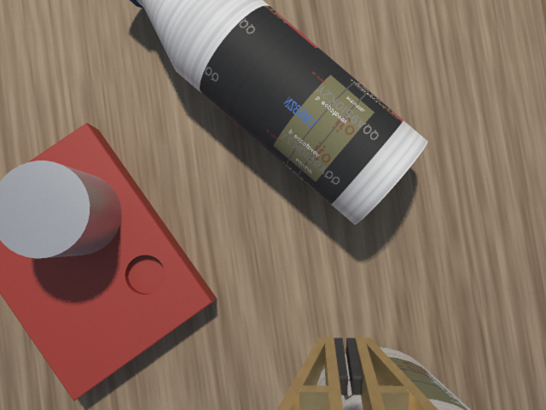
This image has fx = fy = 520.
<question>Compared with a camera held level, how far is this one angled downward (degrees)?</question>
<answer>86</answer>
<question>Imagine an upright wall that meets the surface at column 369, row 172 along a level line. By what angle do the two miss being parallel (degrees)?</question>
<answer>73</answer>
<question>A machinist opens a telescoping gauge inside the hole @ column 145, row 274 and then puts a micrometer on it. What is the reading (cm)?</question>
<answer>2</answer>
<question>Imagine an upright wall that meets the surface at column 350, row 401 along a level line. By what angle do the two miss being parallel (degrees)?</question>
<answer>0</answer>
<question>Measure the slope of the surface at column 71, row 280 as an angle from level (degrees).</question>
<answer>0</answer>
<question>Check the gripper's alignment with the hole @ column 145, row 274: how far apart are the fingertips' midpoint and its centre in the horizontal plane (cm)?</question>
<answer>9</answer>
